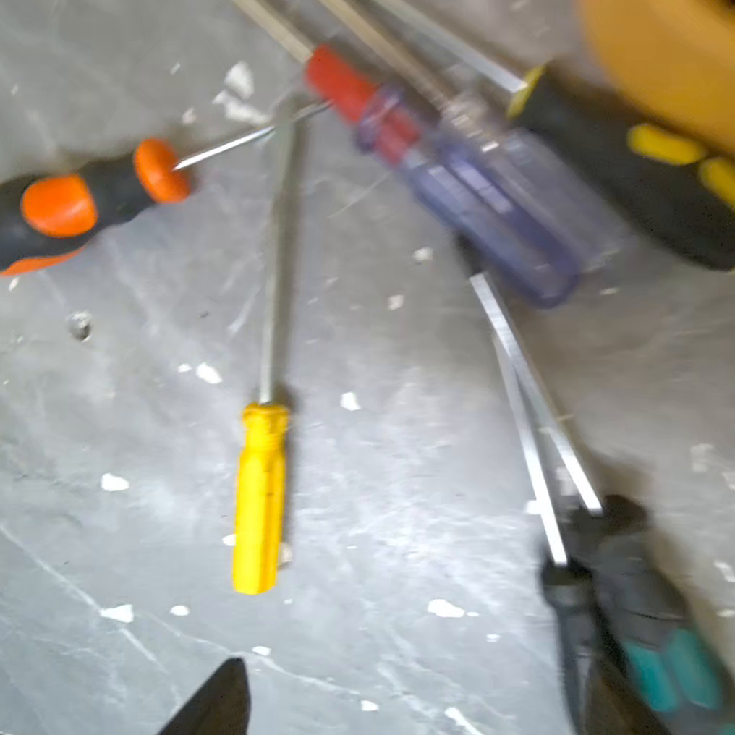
[request] If the orange screwdriver seen at x=24, y=226 stays put, which way does the yellow screwdriver seen at x=265, y=415 go to reach it, right or left?
[reply] Left
[request] is the black-and-yellow screwdriver seen at x=685, y=195 sitting to the left of the fingers? Answer yes or no.
[reply] No
[request] On the screen, to get to the yellow screwdriver seen at x=265, y=415, which vertical direction does the black-and-yellow screwdriver seen at x=685, y=195 need to take?
[reply] Down
[request] Which vertical direction in the frame gets the orange screwdriver seen at x=24, y=226 over to the yellow screwdriver seen at x=265, y=415?
[reply] Down
